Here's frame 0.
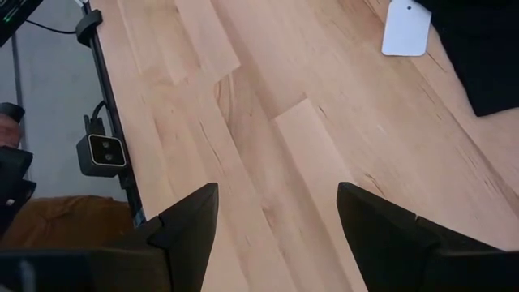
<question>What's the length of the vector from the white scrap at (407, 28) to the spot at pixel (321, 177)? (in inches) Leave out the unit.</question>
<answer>6.1</answer>
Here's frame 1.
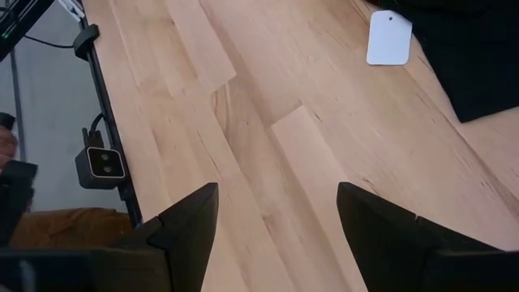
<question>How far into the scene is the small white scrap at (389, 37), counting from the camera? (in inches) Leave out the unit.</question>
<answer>9.6</answer>
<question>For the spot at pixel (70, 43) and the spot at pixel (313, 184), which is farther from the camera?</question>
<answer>spot at pixel (70, 43)</answer>
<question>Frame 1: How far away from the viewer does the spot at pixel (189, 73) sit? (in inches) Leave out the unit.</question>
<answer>13.5</answer>
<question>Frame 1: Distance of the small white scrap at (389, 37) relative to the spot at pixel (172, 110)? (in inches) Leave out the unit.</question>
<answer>10.3</answer>
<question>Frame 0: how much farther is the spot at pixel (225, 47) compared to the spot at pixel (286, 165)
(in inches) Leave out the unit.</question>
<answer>2.2</answer>
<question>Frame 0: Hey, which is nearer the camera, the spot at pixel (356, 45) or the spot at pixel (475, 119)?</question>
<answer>spot at pixel (475, 119)</answer>
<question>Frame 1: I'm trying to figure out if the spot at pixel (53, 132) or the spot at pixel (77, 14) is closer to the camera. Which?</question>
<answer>spot at pixel (77, 14)</answer>
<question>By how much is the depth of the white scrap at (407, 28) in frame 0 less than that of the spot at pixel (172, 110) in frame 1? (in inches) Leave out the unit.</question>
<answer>4.3</answer>
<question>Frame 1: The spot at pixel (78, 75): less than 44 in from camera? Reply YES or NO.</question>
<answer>YES</answer>
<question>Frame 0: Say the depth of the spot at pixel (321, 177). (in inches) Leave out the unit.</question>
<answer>9.8</answer>
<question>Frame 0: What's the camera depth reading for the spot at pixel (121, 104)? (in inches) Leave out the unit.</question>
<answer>15.2</answer>
